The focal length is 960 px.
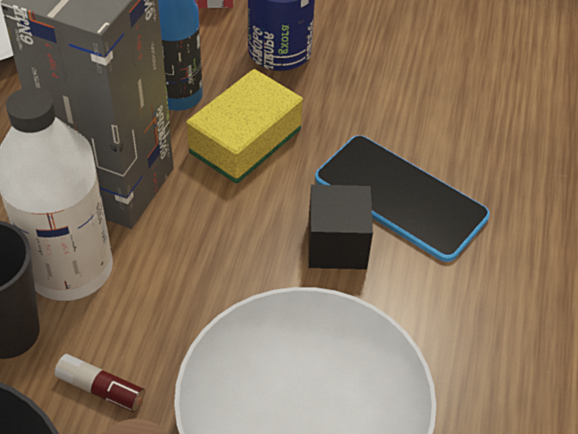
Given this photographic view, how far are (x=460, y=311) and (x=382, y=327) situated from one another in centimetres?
8.8

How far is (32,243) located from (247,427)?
0.204 meters

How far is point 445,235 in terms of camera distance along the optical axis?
0.796 meters

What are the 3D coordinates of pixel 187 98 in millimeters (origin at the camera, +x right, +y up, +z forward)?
(-93, 108, 881)

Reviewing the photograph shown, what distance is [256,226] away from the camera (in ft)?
2.647

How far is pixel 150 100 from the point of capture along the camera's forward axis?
750mm

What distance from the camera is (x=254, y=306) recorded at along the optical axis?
0.708m

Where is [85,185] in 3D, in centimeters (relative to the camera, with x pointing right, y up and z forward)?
(-14.2, 2.2, 67.7)

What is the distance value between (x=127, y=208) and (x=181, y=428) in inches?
8.33

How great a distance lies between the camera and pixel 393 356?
0.699 m

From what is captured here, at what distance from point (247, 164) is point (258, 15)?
14.7 centimetres

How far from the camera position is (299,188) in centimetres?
83.5

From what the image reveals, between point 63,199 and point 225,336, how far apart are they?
0.151 meters

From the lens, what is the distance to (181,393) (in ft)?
2.156

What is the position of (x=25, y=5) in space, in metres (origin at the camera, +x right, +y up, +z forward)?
(-0.178, 0.143, 0.655)

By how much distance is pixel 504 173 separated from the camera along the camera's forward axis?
0.853m

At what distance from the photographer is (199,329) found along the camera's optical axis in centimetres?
74.2
